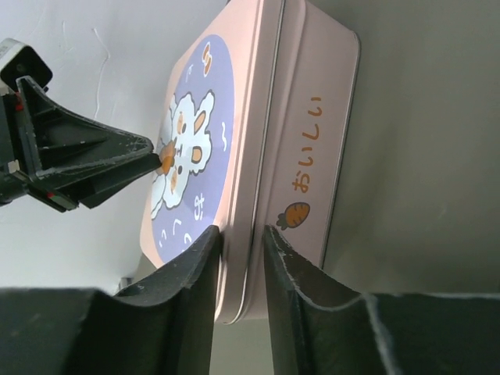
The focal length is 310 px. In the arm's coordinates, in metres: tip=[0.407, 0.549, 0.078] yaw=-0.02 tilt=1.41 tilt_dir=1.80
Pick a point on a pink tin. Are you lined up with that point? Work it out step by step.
Pink tin: at (259, 91)
Going straight down, the gripper lands at: (242, 231)
Gap right in the image: about 0.032 m
Gap up in the image: about 0.058 m
Image right, in the arm's axes = (cos(yaw), sin(yaw)) = (cos(-0.02), sin(-0.02)) = (1.000, -0.020)
Image up, in the arm's axes = (-sin(yaw), cos(yaw)) = (0.020, 1.000)
Move = gap right * image right + gap up * image up = 0.032 * (1.000, -0.020) + 0.058 * (0.020, 1.000) = (0.033, 0.057) m
Goal = tip + move = (0.407, 0.549) + (0.033, 0.057) = (0.440, 0.606) m
Length of the move = sqrt(0.033^2 + 0.057^2) = 0.066 m
Lined up (within 0.02 m)? 0.066 >= 0.02, so no
